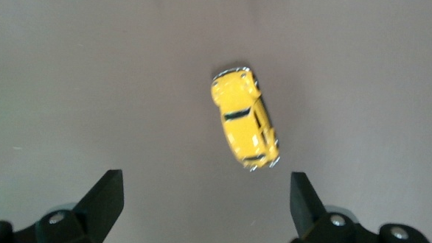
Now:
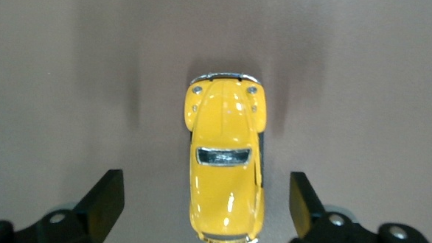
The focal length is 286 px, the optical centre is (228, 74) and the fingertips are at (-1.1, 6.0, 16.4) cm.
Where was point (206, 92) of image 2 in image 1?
[221, 83]
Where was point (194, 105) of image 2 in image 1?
[217, 92]
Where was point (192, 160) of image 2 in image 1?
[222, 121]
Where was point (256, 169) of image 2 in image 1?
[258, 117]
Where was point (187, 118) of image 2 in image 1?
[215, 100]
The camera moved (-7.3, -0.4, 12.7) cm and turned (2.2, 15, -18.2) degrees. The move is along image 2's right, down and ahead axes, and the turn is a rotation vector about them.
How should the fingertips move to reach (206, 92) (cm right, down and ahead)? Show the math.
Match in image 1: (221, 83)
Lens distortion: small
With the camera's turn undone = (221, 83) rotated by (-2.2, -15, 18.2) degrees = (141, 80)
Disparity in x = 141 - 206 = -65 px
Pixels from centre = 141 - 228 = -87 px
Depth = (focal length * move right - pixels from centre * move ahead) / disparity = (286 * (-7.3) - (-87) * 12.7) / (-65) = (-2087.8 - (-1104.9)) / (-65) = -982.9 / (-65) = 15.1 cm
Right of the camera = (x - centre x) * depth / focal length = (206 - 228) * 15.1 / 286 = -1.2 cm
Down from the camera = (y - centre y) * depth / focal length = (92 - 74) * 15.1 / 286 = 1.0 cm
From the fingertips = (right, down, depth) - fingertips = (-1.2, 1.0, 15.1) - (-1.1, 6.0, 16.4) = (-0.1, -5.0, -1.3) cm
Is that point where the fingertips would close? no
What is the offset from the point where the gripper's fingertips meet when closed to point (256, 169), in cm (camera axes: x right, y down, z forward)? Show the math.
Match in image 1: (258, 117)
Lens distortion: small
With the camera's turn undone = (258, 117) rotated by (-2.2, -15, 18.2) degrees = (167, 124)
Disparity in x = 167 - 256 = -89 px
Pixels from centre = 167 - 228 = -61 px
Depth = (focal length * move right - pixels from centre * move ahead) / disparity = (286 * (-7.3) - (-61) * 12.7) / (-89) = (-2087.8 - (-774.7)) / (-89) = -1313.1 / (-89) = 14.8 cm
Right of the camera = (x - centre x) * depth / focal length = (256 - 228) * 14.8 / 286 = 1.4 cm
Down from the camera = (y - centre y) * depth / focal length = (169 - 74) * 14.8 / 286 = 4.9 cm
From the fingertips = (right, down, depth) - fingertips = (1.4, 4.9, 14.8) - (-1.1, 6.0, 16.4) = (2.5, -1.1, -1.6) cm
Is that point where the fingertips would close? maybe
